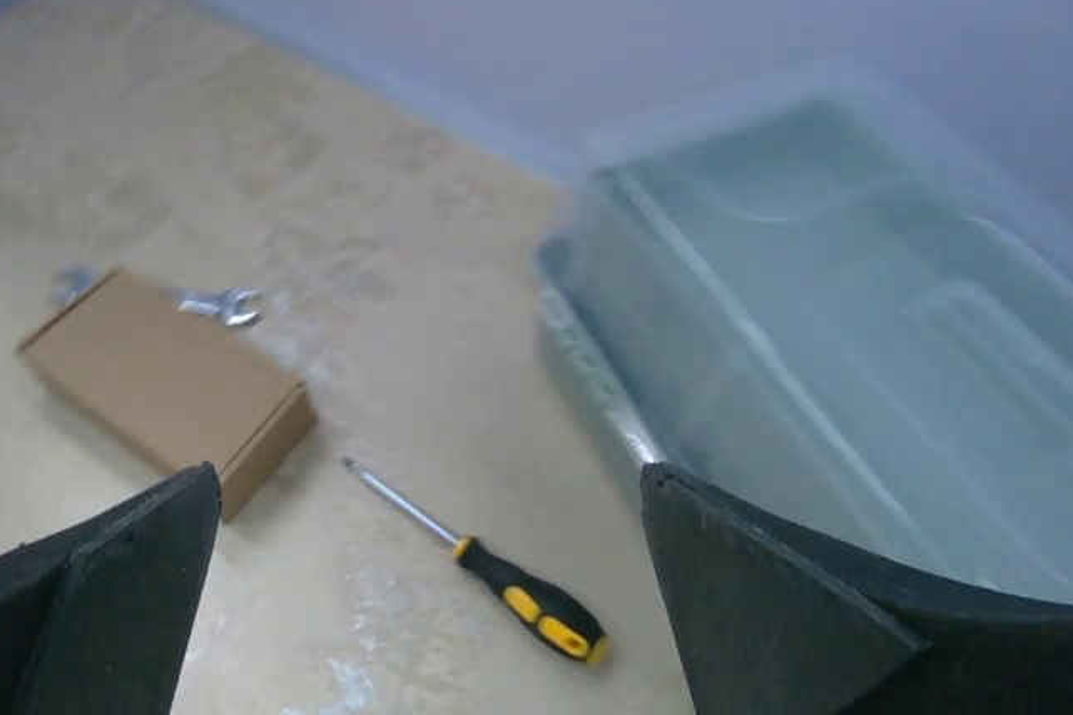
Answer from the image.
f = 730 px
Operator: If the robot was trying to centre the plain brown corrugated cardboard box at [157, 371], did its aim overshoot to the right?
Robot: Yes
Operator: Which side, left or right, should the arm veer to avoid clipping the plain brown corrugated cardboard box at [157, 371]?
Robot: Right
